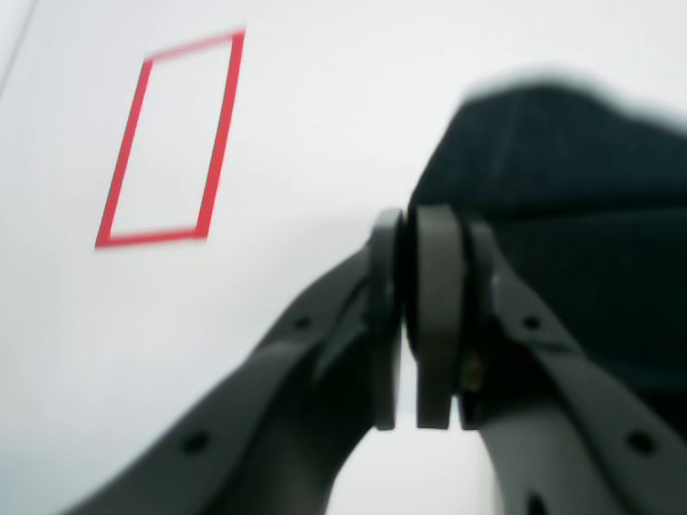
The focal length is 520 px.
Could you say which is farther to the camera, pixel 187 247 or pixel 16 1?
pixel 16 1

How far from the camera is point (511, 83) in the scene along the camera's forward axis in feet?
0.86

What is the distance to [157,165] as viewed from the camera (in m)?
0.36

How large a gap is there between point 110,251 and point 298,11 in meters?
0.20

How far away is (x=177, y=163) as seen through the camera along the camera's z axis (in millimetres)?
355

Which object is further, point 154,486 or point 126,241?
point 126,241

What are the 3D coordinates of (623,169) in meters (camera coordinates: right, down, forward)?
(0.126, -0.040, 0.216)

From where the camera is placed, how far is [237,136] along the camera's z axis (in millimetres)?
341

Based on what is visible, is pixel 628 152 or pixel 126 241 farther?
pixel 126 241

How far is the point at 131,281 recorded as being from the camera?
0.34 m

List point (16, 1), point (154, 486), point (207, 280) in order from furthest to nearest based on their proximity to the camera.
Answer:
point (16, 1) > point (207, 280) > point (154, 486)

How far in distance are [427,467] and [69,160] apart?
1.115ft

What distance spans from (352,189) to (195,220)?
0.342 ft

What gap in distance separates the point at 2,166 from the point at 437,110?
35.1 centimetres

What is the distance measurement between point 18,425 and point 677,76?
1.339ft

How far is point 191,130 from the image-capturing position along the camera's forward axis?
1.186 ft

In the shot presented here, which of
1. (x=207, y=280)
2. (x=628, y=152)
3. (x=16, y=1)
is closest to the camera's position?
(x=628, y=152)

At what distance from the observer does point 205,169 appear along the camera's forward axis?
342 mm

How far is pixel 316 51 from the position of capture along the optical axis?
33.9cm

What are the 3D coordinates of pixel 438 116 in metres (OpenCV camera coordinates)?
(0.052, -0.076, 0.276)

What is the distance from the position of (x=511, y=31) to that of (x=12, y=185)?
0.38 metres

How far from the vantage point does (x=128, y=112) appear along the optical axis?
1.310 feet

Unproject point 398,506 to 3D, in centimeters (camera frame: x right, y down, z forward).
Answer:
(2.3, 10.3, 20.8)
